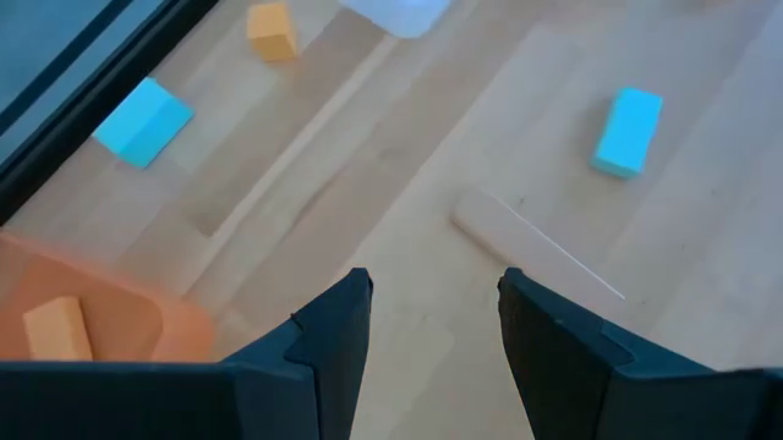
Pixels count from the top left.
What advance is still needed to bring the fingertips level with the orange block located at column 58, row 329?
13.0 centimetres more.
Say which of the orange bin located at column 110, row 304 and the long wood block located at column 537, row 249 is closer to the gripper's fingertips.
Go with the long wood block.
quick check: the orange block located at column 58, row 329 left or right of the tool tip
Going by the photo, left.
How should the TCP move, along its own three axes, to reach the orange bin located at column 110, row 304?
In the gripper frame, the offset from the fingertips to the orange bin located at column 110, row 304 is 22.0 centimetres to the left, 9.9 centimetres down and 15.4 centimetres forward.
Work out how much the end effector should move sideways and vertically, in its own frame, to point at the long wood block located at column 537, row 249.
The in-plane displacement from the gripper axis to the long wood block located at column 537, row 249 amounts to 8.8 centimetres to the right and 5.4 centimetres down.
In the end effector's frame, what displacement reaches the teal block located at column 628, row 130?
The move is 15.2 centimetres to the right, 2.4 centimetres up and 18.4 centimetres forward.
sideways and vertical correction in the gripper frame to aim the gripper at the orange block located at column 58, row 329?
In gripper coordinates, pointing the fingers straight at the orange block located at column 58, row 329 calls for a shift of 24.1 centimetres to the left and 10.4 centimetres down.
